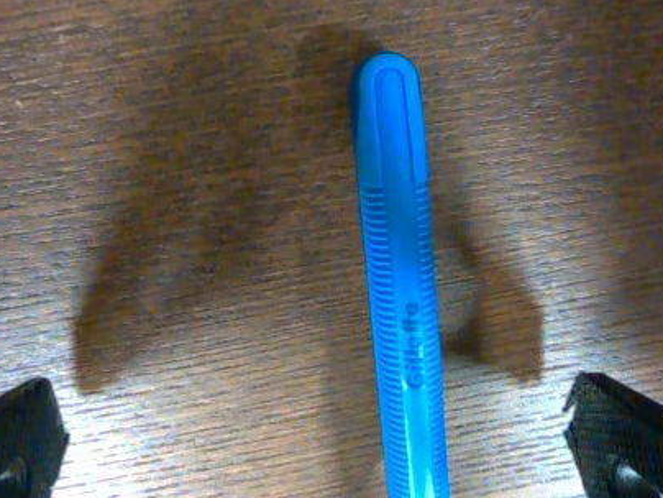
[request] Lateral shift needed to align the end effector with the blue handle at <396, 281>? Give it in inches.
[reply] right 0.5
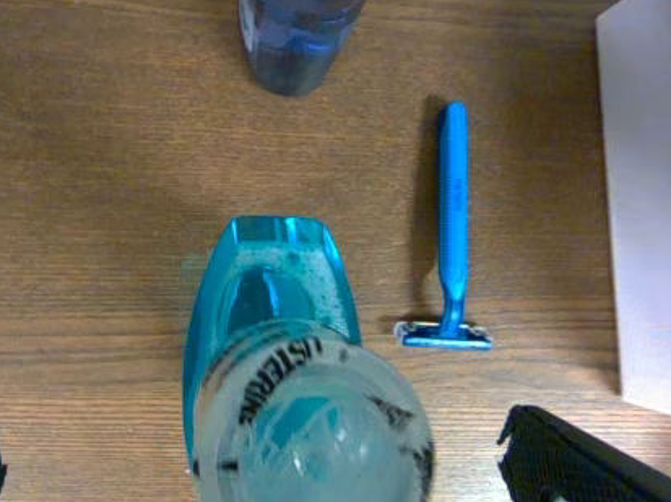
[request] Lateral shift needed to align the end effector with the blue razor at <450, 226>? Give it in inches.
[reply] right 3.4
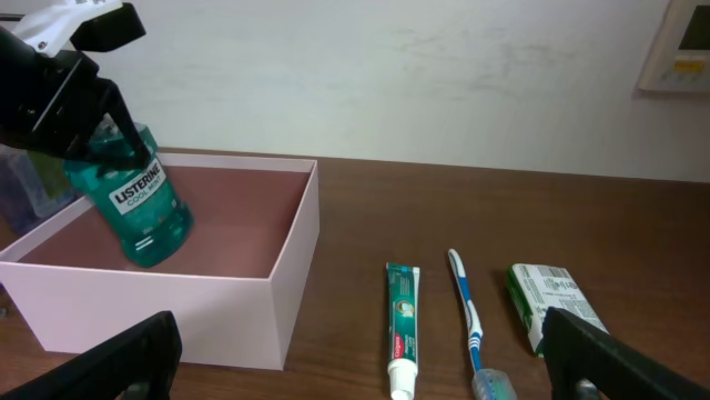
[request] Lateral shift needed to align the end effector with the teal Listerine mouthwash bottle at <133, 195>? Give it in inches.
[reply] left 7.9
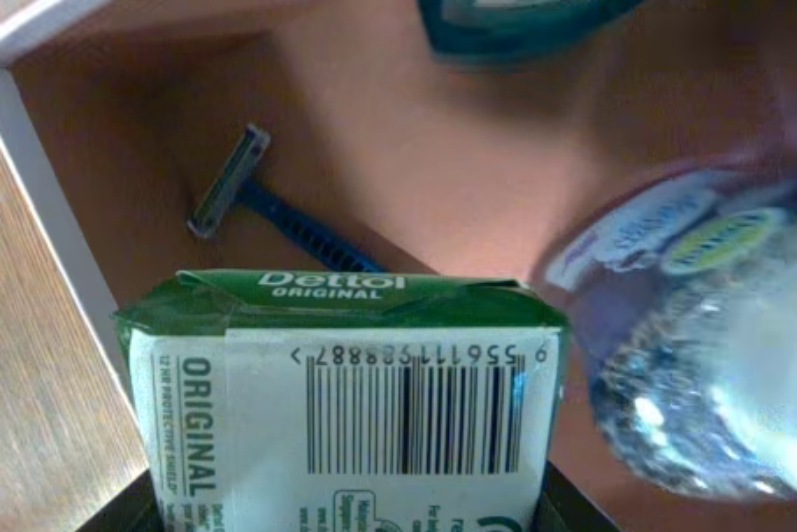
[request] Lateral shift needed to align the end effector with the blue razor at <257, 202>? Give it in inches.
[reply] left 1.1
